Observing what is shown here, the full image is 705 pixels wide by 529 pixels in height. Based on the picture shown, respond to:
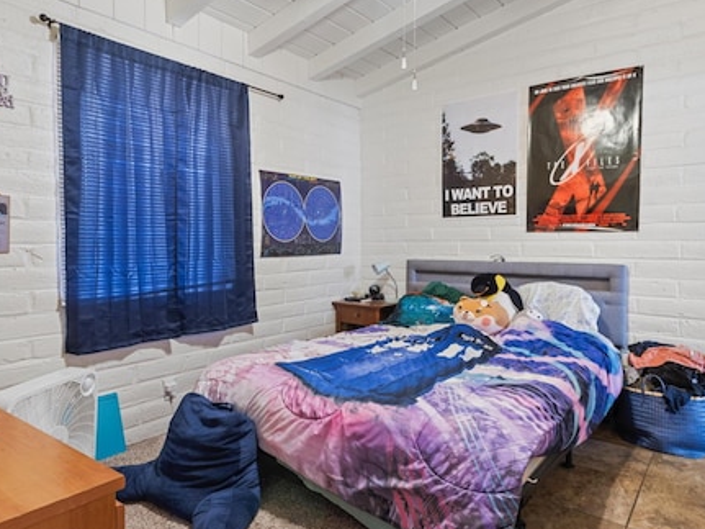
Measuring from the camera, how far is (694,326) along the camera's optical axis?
3060 mm

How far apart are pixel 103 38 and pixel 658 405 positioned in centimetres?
355

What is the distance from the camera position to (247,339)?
11.3 feet

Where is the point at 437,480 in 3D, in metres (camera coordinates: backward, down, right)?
(-1.58, 0.68, 0.27)

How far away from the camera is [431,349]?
102 inches

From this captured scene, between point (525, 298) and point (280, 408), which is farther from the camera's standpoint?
point (525, 298)

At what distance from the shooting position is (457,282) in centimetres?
386

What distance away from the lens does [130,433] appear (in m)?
2.84

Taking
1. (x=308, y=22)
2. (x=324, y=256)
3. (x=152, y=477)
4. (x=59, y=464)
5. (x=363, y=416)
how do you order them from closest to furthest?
(x=59, y=464), (x=363, y=416), (x=152, y=477), (x=308, y=22), (x=324, y=256)

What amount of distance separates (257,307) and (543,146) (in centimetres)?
229

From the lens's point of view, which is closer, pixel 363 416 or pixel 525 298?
pixel 363 416

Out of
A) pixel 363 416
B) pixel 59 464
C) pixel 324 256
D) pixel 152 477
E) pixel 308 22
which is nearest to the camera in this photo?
pixel 59 464

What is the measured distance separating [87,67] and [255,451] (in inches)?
81.9

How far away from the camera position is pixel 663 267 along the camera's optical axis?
3.15m

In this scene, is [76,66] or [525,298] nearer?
[76,66]

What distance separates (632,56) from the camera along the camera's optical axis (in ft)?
10.6

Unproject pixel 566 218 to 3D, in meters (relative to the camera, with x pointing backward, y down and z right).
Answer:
(-3.45, -0.31, 1.46)

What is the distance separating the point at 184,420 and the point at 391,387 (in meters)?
0.89

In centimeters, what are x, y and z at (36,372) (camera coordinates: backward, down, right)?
(-243, 53, -156)

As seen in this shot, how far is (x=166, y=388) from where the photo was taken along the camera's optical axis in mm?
2980

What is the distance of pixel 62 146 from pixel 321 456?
195 centimetres

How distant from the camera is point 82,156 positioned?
254cm

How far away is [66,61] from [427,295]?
8.61ft
